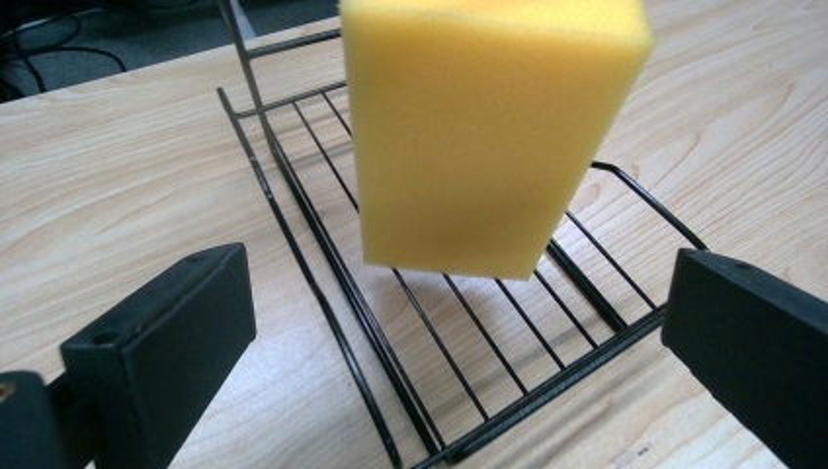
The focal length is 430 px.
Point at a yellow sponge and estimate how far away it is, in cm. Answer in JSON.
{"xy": [491, 81], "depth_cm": 10.0}
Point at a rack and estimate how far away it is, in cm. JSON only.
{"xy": [487, 344], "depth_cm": 19.9}
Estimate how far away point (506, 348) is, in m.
0.198
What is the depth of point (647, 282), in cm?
22.3
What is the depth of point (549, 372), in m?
0.193
